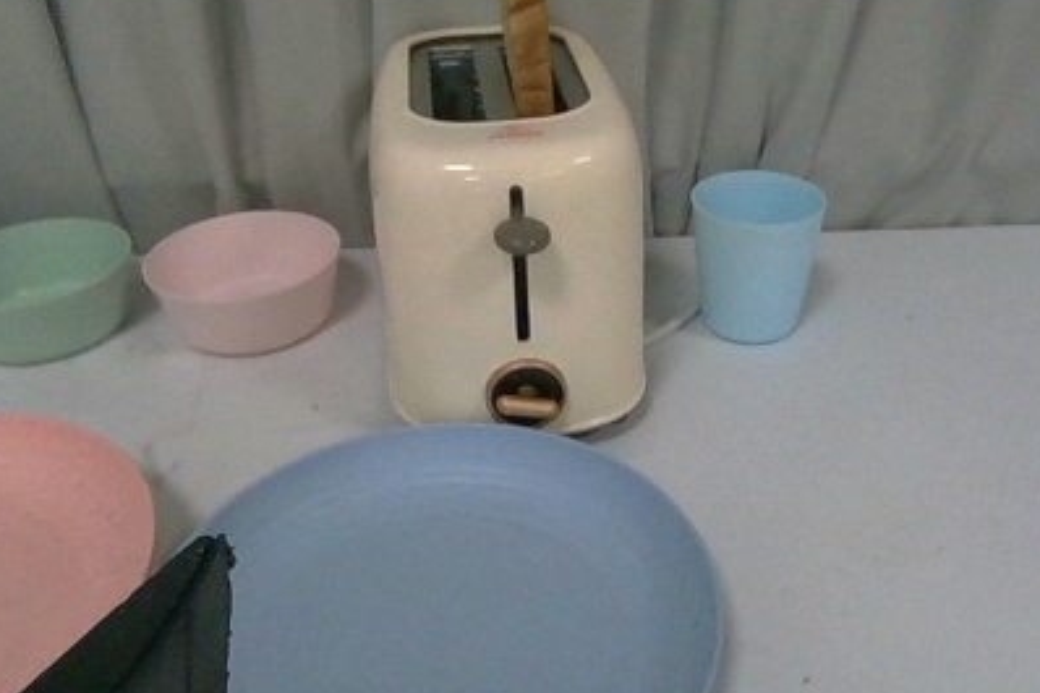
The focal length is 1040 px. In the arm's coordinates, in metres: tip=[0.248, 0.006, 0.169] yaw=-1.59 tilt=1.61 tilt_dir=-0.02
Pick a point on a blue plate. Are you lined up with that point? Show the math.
Blue plate: at (455, 639)
Where the gripper would land, going straight down: below the picture
Gap right in the picture ~ -0.047 m
Gap up in the picture ~ 0.236 m
Picture right, in the arm's axes = (cos(yaw), sin(yaw)) = (cos(-1.59), sin(-1.59)) = (-0.019, -1.000)
Picture up, in the arm's axes = (-sin(yaw), cos(yaw)) = (1.000, -0.019)
Move = gap right * picture right + gap up * picture up = -0.047 * (-0.019, -1.000) + 0.236 * (1.000, -0.019) = (0.237, 0.043) m
New position = tip + move = (0.248, 0.006) + (0.237, 0.043) = (0.485, 0.049) m
Distance to move = sqrt(0.237**2 + 0.043**2) = 0.241 m
Lined up (within 0.02 m)? 0.241 >= 0.02, so no
